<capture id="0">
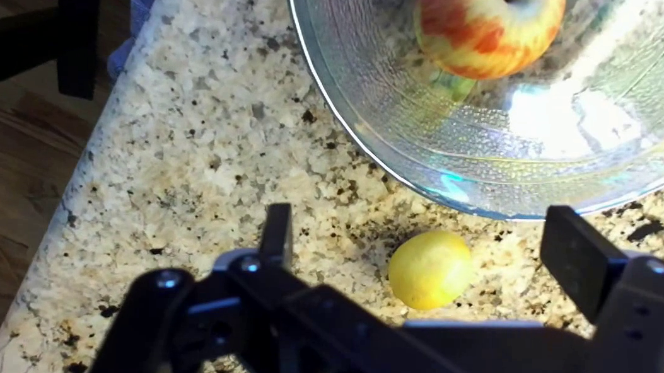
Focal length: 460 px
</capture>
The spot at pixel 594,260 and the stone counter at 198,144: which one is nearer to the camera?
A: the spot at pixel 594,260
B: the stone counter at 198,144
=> A
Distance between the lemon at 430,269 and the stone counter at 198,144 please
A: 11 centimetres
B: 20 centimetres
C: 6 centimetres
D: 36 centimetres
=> B
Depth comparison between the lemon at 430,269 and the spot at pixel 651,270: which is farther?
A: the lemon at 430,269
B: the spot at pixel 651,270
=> A
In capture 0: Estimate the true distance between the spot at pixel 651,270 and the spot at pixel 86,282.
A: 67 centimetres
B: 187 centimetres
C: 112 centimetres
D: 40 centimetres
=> D
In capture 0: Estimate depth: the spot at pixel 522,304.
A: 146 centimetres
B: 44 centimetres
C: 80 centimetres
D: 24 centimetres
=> B
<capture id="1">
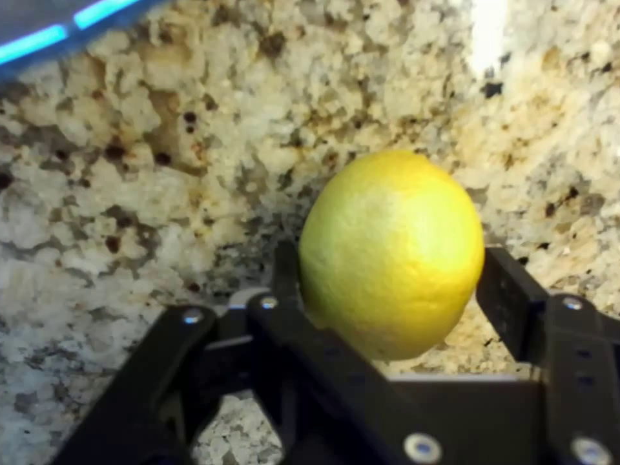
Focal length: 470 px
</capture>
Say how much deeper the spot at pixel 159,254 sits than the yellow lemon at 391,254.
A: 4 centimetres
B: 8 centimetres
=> A
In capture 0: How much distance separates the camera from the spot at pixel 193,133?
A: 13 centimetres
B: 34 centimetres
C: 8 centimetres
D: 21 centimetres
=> B
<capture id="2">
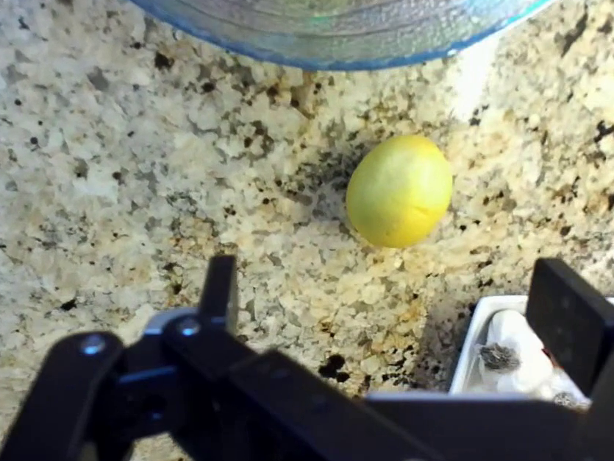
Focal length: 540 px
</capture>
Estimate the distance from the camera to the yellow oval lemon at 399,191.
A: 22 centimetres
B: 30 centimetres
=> B
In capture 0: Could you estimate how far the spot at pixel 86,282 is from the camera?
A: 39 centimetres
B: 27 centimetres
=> A
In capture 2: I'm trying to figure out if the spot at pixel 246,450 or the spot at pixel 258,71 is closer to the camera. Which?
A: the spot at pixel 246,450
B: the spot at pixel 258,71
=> A
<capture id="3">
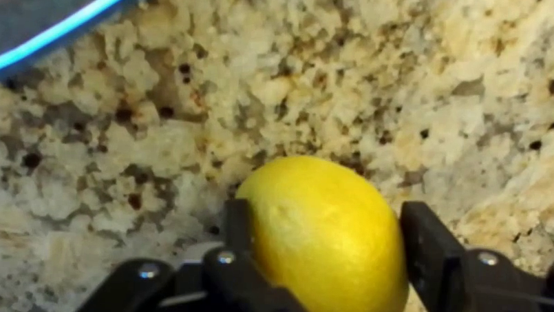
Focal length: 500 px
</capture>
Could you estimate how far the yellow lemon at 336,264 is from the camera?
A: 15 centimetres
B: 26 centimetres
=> A
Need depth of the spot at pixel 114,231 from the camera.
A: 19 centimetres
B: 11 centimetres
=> A
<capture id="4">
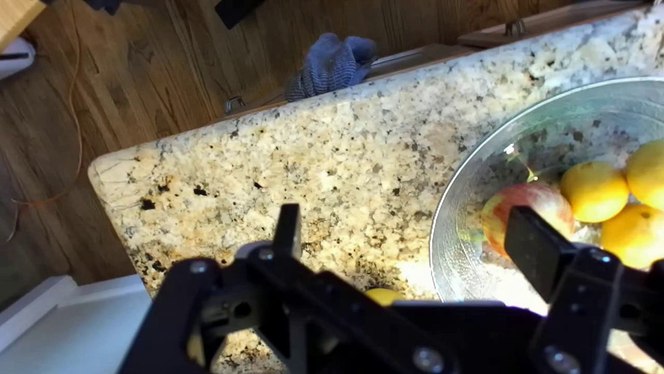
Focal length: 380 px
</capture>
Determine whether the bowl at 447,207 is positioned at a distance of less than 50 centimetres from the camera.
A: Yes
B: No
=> A
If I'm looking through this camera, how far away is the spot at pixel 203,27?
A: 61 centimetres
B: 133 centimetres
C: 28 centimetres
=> B
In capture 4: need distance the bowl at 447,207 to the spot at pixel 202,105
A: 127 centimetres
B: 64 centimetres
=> A
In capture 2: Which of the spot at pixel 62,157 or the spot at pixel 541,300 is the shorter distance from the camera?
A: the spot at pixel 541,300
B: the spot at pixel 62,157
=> A
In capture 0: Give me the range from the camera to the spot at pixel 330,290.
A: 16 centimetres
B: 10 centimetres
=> B
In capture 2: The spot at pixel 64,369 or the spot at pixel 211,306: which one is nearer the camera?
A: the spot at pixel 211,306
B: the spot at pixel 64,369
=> B
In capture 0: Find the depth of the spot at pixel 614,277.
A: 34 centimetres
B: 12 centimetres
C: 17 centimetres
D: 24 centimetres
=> B
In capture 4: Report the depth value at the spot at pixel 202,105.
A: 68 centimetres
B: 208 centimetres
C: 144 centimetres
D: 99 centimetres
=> C
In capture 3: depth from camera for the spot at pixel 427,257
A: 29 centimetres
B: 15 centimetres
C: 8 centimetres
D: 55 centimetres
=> B
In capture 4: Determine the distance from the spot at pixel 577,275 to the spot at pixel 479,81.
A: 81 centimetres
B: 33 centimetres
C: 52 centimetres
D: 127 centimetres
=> B
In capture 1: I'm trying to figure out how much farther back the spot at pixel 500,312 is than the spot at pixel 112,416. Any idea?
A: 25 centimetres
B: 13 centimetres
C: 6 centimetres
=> C
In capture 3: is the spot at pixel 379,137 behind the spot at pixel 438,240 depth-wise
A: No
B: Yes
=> B
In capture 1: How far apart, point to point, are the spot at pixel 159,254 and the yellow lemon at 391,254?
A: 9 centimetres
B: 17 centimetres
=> A
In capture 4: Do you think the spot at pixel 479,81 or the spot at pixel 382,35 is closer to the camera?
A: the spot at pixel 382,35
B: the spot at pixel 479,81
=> B
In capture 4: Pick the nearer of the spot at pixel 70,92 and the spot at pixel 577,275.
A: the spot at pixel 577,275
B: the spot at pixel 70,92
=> A
